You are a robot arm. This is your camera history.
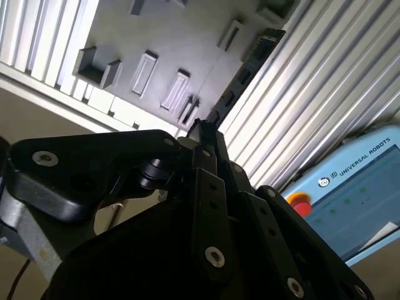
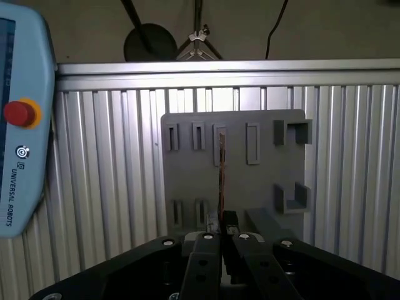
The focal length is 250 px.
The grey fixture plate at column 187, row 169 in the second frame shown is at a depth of 0.35 metres.
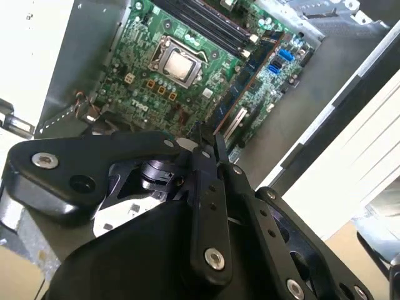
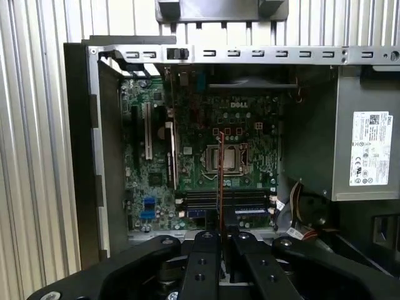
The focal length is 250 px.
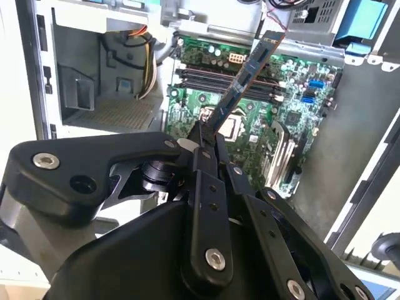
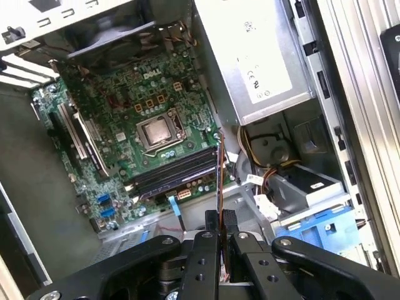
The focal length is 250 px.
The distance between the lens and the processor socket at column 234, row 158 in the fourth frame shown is 0.39 metres.
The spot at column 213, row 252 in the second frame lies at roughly 0.10 metres from the camera.
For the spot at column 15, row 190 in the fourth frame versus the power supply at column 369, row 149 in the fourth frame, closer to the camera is the power supply at column 369, row 149 in the fourth frame.
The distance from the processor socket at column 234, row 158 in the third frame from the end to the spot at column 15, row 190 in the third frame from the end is 0.36 metres.
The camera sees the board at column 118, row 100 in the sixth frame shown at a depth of 0.37 metres.
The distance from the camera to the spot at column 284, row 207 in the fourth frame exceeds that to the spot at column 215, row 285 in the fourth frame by 0.35 metres.
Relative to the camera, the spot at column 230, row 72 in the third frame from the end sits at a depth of 0.24 metres.
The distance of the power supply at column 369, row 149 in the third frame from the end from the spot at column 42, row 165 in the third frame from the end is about 0.45 metres.
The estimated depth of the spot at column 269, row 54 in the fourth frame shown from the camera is 0.22 metres.
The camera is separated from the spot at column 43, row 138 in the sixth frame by 0.36 metres.
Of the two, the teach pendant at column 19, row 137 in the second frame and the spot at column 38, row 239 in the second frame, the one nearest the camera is the teach pendant at column 19, row 137 in the second frame.
